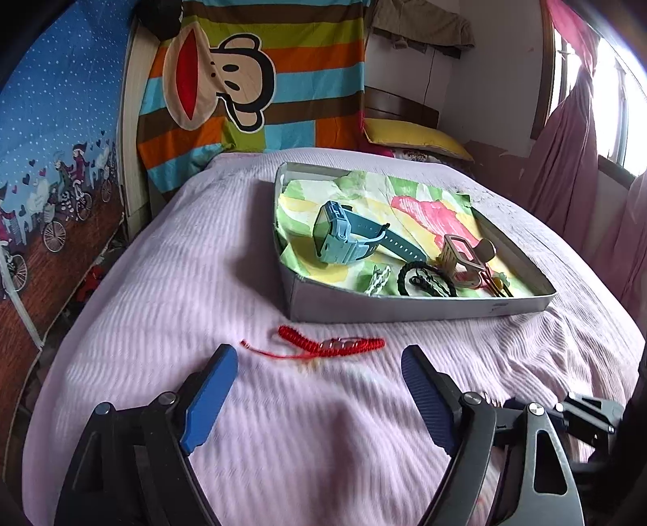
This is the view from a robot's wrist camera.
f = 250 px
Work out how much farther the tray at (404, 306) lies from the camera than the bed at (162, 283) does. Answer in a sentence.

The depth of the tray at (404, 306) minus the depth of the bed at (162, 283) comes out to 2.7cm.

Work out how much farther pixel (389, 85) lies from the camera than pixel (371, 142) does. Answer in a sentence.

The depth of pixel (389, 85) minus the depth of pixel (371, 142) comes out to 20.4cm.

Work out how much farther pixel (181, 152) lies from the camera than pixel (148, 307) does. Answer in a sentence.

The depth of pixel (181, 152) minus the depth of pixel (148, 307) comes out to 84.5cm.

Work out how much farther pixel (376, 136) lies from the camera than pixel (298, 219) does. Answer in a sentence.

The depth of pixel (376, 136) minus the depth of pixel (298, 219) comes out to 86.2cm.

Let me know the depth of pixel (181, 425). Answer in a sentence.

The camera is separated from pixel (181, 425) by 6.0cm.

I'd like to know the distance between the bed at (162, 283) and the tray at (404, 306). Answer in a sentence.

The estimated distance from the tray at (404, 306) to the bed at (162, 283) is 15.4cm.

